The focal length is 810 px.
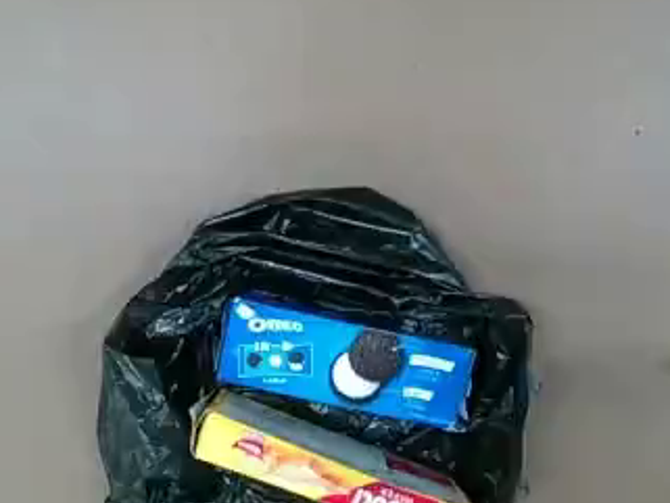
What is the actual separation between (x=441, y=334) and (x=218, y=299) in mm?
162

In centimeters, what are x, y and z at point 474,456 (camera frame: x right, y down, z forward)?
(10.4, 15.2, 59.8)

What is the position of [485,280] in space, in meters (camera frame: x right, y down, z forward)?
(0.117, 0.023, 0.631)

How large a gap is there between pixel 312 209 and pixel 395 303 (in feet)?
0.30

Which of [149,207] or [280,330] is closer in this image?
[280,330]

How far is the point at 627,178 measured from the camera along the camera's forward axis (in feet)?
2.06

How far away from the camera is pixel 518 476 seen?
58.7cm

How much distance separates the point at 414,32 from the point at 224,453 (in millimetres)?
336

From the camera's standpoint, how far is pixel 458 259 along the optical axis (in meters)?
0.63

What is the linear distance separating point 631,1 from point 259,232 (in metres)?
0.33

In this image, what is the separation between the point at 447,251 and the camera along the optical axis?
0.63m

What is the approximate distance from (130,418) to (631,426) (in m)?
0.39

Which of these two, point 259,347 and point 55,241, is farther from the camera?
point 55,241

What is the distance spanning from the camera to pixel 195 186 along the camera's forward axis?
61.6 centimetres

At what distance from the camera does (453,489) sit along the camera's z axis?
0.58m

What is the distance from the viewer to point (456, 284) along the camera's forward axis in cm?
58.7

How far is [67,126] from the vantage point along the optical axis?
0.61 metres

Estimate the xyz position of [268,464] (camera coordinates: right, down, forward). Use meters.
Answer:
(-0.045, 0.143, 0.538)

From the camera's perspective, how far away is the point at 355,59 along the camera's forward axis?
612mm

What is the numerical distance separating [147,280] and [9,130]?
0.15 m

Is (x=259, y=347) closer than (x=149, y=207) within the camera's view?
Yes
